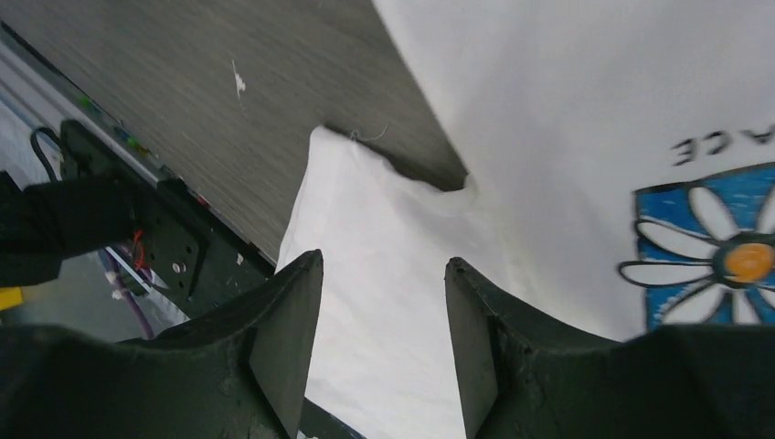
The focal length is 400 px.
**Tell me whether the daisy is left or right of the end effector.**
right

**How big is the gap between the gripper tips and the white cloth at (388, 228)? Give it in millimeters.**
77

